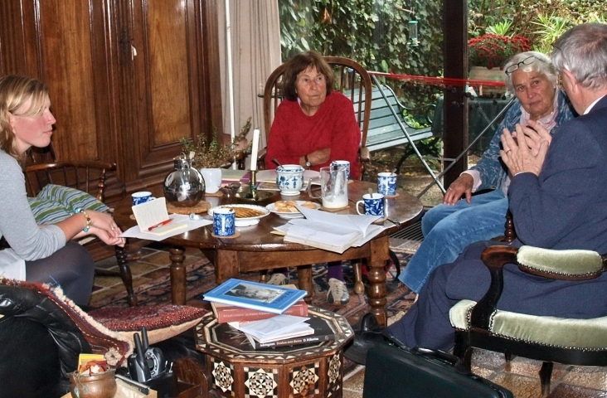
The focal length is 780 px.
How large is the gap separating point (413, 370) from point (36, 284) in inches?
37.9

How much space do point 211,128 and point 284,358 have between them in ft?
10.4

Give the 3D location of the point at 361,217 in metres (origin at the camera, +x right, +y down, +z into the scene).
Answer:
(0.20, 0.06, 2.68)

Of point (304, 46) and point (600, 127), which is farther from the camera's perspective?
point (304, 46)

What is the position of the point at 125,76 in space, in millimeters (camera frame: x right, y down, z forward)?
(-992, -682, 4367)

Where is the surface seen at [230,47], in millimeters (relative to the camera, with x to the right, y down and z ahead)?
(-439, -916, 4742)

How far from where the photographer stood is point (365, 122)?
13.5 ft

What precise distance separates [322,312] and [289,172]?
960mm

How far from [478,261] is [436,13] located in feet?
9.60

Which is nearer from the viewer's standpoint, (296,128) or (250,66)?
(296,128)

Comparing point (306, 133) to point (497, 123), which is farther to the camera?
point (497, 123)

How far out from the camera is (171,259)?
322 cm

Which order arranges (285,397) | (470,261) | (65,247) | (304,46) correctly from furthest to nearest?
(304,46)
(65,247)
(470,261)
(285,397)

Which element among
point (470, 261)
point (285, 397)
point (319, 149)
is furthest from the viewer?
point (319, 149)

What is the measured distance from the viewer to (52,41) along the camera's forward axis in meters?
3.98

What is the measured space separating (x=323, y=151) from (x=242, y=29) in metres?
1.27

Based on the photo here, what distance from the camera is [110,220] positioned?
2787mm

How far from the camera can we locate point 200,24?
4816mm

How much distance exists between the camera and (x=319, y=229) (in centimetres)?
258

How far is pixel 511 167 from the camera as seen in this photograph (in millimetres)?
2402

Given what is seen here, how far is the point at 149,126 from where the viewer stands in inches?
180

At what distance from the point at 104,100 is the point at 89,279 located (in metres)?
1.62

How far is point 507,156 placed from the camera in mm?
2430
